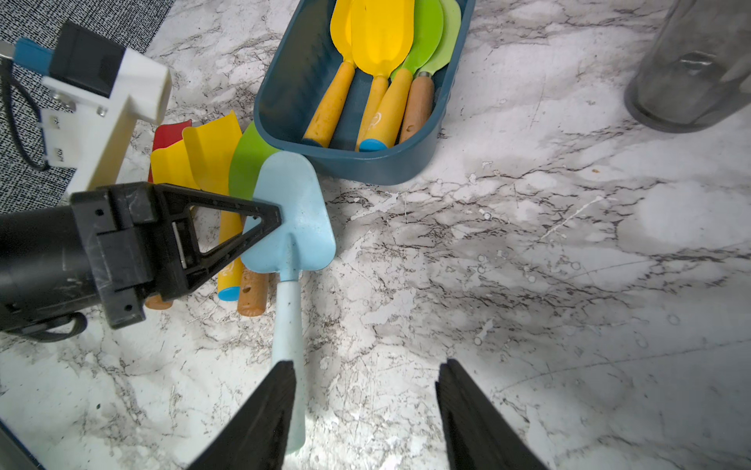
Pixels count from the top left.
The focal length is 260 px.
Scanning the camera image from right to left, does the blue shovel near (298, 248) show up earlier than the gripper?
Answer: No
Rejecting the object shown higher in the frame, which of the blue shovel near (298, 248) or the yellow shovel near (381, 18) would be chosen?
Answer: The blue shovel
